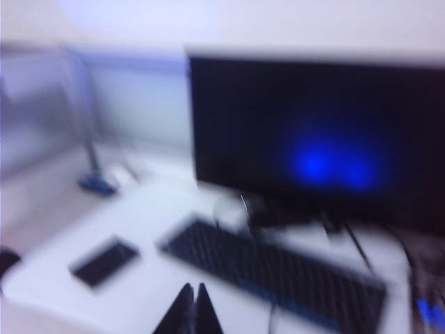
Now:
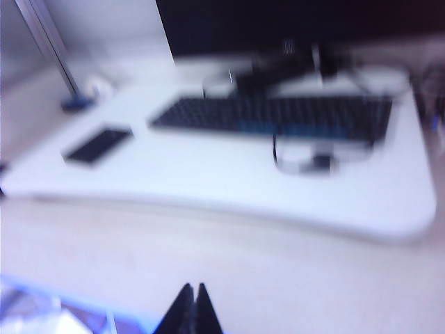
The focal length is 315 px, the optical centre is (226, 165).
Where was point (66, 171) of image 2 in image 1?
[69, 289]
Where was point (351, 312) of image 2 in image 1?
out of view
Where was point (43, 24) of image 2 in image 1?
[83, 112]
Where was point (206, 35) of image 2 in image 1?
[228, 173]
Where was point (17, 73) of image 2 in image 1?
[47, 152]
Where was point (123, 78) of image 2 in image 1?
[145, 172]
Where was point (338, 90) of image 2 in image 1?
[340, 256]
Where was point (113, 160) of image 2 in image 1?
[117, 287]
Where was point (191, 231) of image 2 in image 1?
out of view
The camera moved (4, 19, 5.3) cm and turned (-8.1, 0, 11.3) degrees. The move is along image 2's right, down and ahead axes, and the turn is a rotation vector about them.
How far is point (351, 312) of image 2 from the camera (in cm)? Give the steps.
Match in image 1: out of view, so can't triangulate
Depth by eye ≈ 33.5 cm
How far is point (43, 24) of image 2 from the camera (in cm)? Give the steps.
Match in image 1: (83, 112)
Lens distortion: small
Without the rotation = (83, 112) rotated by (8.1, 0, -11.3) degrees = (67, 95)
Parallax in y = 95 − 24 = 71 px
Pixels from centre = 95 − 165 = -70 px
Depth = (focal length × move down − pixels from centre × move ahead) ÷ parallax = (315 × 19 − (-70) × 5.3) ÷ 71 = (5985 − (-371)) ÷ 71 = 6356 ÷ 71 = 89.5 cm
